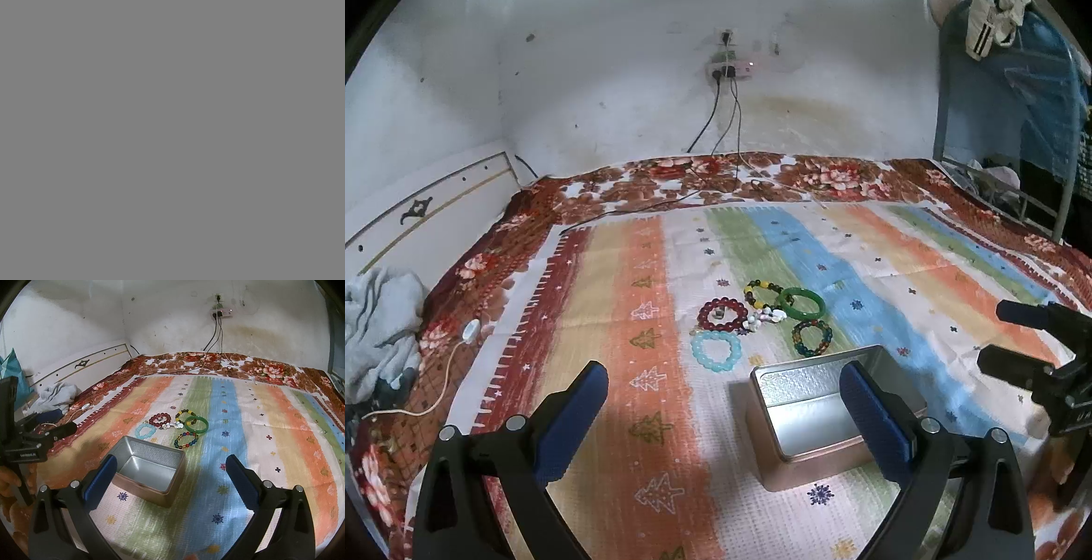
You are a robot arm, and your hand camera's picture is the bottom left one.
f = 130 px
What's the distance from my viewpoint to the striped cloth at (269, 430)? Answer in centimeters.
about 33.2 centimeters
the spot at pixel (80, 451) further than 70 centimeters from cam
no
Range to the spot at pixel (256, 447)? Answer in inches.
about 11.4 inches
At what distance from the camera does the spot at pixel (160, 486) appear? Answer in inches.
about 9.6 inches
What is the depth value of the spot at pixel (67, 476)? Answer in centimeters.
about 24.7 centimeters
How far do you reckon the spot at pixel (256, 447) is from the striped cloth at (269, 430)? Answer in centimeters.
about 10.2 centimeters
